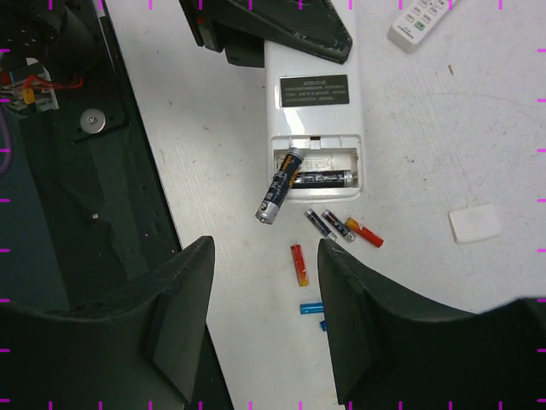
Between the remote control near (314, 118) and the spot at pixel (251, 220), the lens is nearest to the remote control near (314, 118).
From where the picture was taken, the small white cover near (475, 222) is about 35.0 cm away.
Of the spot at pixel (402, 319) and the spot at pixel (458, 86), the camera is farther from the spot at pixel (458, 86).
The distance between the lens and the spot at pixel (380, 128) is 36.7 cm.
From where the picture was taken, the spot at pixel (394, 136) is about 36.6 cm away.
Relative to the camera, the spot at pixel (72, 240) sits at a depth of 37.0 cm.
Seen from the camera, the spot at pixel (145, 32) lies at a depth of 38.9 cm.
